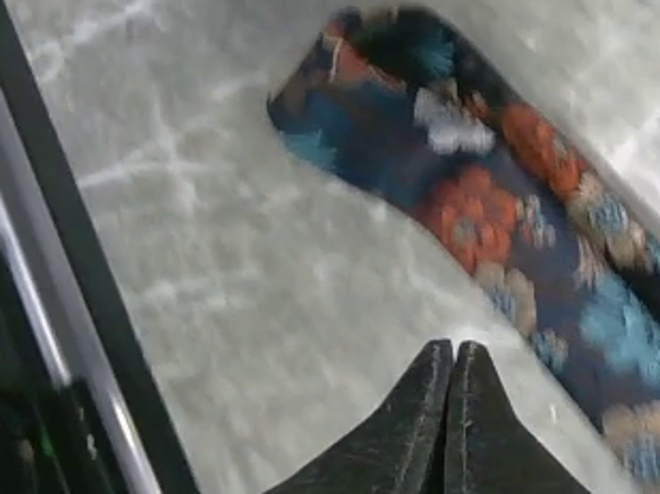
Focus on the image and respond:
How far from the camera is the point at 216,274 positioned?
1.002 feet

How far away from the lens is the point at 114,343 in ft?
1.13

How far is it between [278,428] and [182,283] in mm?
66

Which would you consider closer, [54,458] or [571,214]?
[571,214]

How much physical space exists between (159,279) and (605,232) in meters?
0.18

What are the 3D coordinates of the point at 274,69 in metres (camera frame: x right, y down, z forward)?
(-0.018, -0.059, 0.288)

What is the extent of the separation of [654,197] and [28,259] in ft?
0.87

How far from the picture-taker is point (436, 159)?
217 mm

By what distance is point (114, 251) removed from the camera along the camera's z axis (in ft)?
1.11

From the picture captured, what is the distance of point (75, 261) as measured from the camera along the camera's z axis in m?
0.36

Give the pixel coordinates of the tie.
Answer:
(575,242)

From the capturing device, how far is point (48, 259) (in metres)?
0.37

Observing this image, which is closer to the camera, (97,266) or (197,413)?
(197,413)

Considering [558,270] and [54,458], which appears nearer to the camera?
[558,270]

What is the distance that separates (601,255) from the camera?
204 mm

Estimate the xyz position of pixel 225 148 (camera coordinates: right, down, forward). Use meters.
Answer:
(-0.035, -0.034, 0.303)

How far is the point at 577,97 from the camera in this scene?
0.720ft

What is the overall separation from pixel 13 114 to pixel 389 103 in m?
0.23
